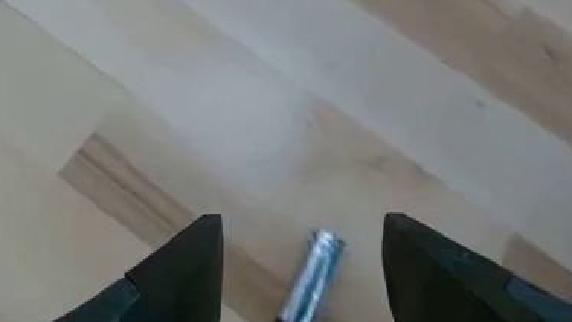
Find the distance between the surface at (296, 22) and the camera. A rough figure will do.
about 21 cm

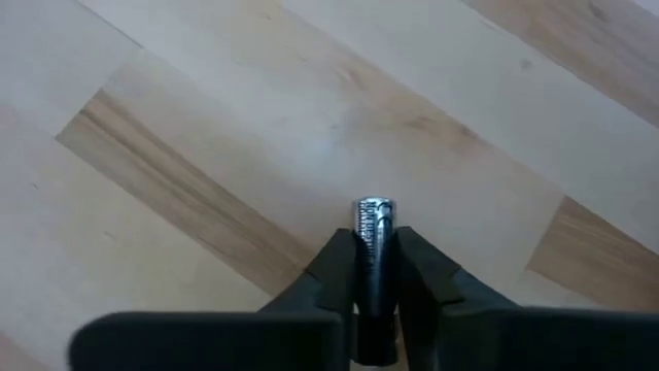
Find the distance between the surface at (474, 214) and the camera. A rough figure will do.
about 11 cm

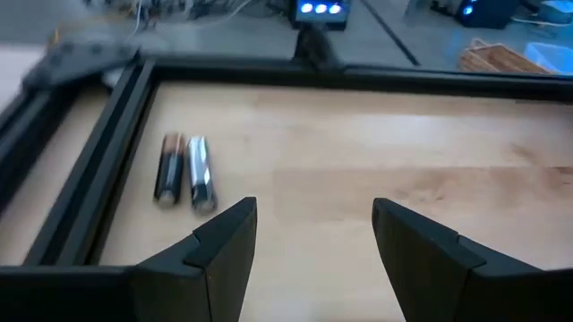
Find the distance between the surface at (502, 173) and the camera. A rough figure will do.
about 23 cm

